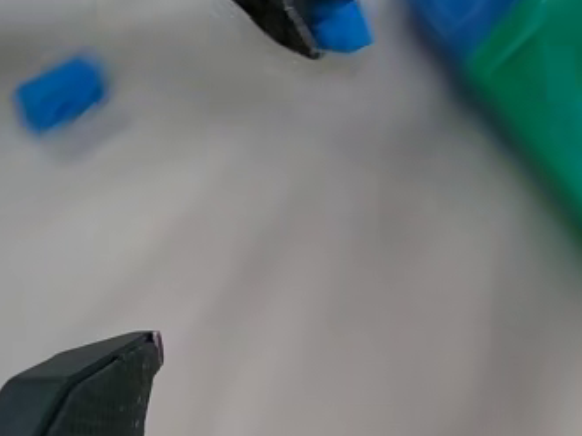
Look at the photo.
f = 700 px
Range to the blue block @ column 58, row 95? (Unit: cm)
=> 23.9
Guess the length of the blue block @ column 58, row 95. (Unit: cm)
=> 3.2
